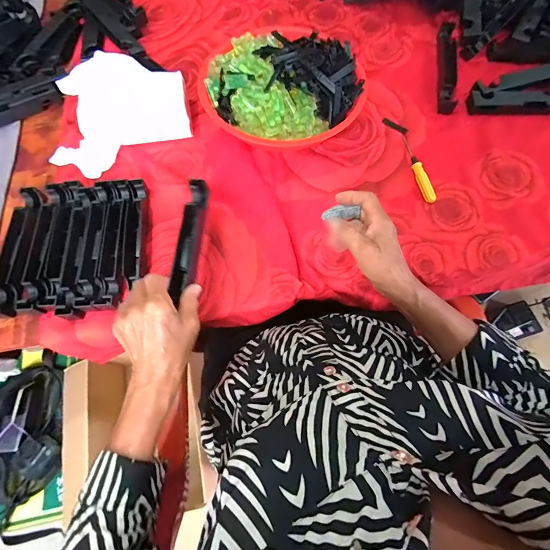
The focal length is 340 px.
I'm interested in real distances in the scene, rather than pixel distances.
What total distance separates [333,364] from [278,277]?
15.1 cm

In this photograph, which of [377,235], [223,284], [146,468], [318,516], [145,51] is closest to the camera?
[318,516]

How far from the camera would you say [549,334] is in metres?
0.753

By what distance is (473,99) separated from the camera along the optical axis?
1.890ft

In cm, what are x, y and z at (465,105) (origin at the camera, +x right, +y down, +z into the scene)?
(32.9, -29.3, 57.5)

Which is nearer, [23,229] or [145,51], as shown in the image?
[23,229]

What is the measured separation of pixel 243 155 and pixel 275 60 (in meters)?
0.151

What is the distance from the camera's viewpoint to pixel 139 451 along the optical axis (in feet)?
1.053

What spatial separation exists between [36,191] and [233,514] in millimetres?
531

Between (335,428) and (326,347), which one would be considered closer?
(335,428)

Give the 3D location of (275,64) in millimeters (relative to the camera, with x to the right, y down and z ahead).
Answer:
(0, -327, 511)

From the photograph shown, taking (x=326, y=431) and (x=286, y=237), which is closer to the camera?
(x=326, y=431)

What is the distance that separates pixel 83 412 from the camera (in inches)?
30.85

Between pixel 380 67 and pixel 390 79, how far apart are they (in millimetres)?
34

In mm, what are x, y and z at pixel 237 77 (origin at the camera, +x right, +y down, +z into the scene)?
(-59, -311, 520)

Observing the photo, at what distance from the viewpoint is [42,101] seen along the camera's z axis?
589mm

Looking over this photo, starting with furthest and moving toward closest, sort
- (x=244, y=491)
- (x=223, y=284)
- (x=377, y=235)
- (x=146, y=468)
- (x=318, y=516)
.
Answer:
1. (x=223, y=284)
2. (x=377, y=235)
3. (x=146, y=468)
4. (x=244, y=491)
5. (x=318, y=516)

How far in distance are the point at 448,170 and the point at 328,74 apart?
0.241 metres

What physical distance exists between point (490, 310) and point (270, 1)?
2.704ft

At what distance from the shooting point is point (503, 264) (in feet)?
1.626

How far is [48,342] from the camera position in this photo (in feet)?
1.493

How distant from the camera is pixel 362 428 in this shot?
0.844 feet

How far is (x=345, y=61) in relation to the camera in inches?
20.01
